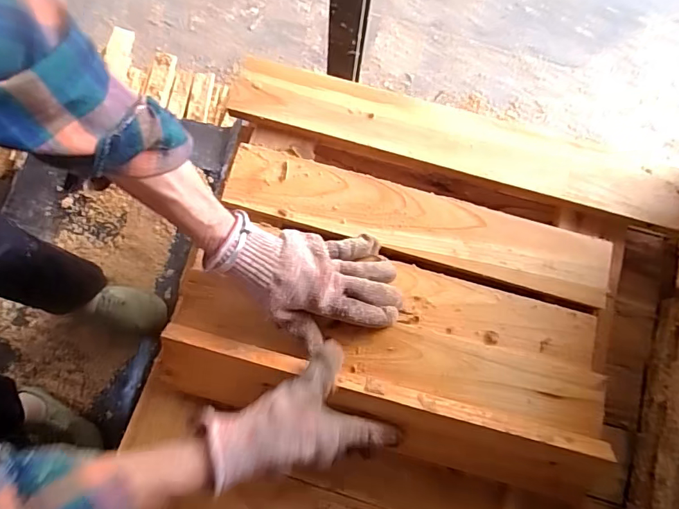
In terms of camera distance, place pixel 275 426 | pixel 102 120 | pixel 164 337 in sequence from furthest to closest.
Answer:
pixel 164 337 → pixel 275 426 → pixel 102 120

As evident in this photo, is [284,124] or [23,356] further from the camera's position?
[23,356]

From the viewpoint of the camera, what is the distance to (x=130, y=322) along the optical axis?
3.073 ft

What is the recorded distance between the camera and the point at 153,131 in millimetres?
316

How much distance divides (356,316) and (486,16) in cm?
210.7

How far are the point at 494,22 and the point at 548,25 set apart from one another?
0.23 m

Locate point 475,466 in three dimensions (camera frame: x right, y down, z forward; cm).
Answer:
(12.8, 20.1, 43.6)

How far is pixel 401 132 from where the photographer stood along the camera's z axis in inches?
20.14

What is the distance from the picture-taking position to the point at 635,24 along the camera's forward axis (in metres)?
2.08

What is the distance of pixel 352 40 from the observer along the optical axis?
0.71 m

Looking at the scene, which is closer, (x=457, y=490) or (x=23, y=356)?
(x=457, y=490)

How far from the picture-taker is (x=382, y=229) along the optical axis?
48.5cm

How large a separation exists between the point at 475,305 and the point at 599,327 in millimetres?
126

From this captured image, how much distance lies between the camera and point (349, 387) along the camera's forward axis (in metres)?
0.40

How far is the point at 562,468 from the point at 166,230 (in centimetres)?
87.2

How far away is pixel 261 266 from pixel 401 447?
0.21 meters

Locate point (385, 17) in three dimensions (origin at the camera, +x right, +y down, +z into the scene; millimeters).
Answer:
(196, -1035, 2045)

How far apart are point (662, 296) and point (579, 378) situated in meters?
0.17

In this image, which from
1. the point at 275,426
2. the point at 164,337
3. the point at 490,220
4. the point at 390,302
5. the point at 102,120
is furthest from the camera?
the point at 490,220

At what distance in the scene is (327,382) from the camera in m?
0.38

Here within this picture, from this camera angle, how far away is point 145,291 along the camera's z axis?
97.8 cm

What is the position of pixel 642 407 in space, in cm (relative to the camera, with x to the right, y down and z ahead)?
(31.5, 16.1, 49.6)

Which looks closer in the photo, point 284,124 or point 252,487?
point 252,487
